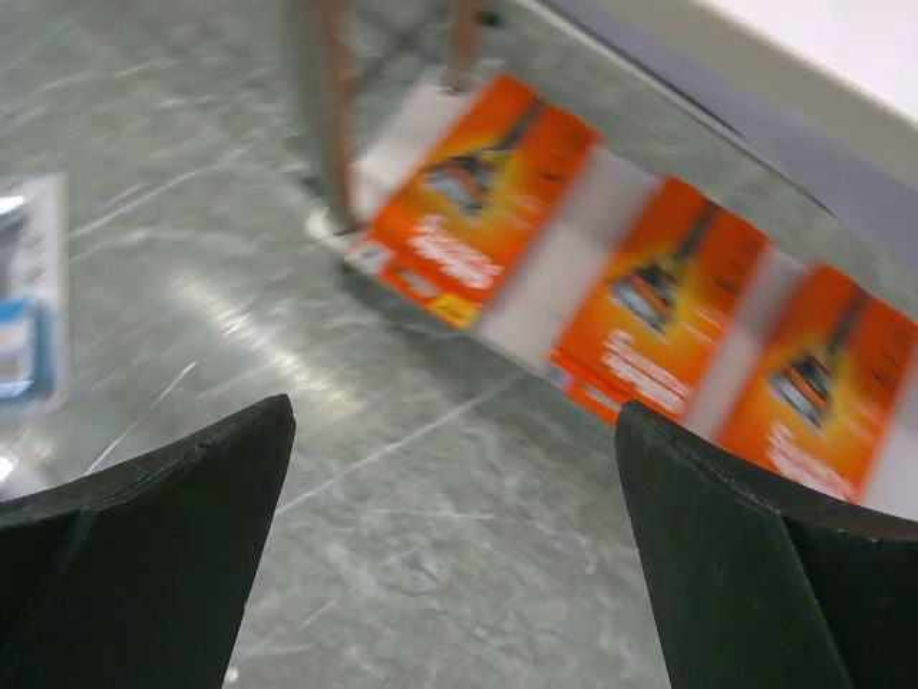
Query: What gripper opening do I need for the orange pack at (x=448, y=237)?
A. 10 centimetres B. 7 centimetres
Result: A. 10 centimetres
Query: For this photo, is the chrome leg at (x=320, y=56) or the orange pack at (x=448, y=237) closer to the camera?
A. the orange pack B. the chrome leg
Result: B. the chrome leg
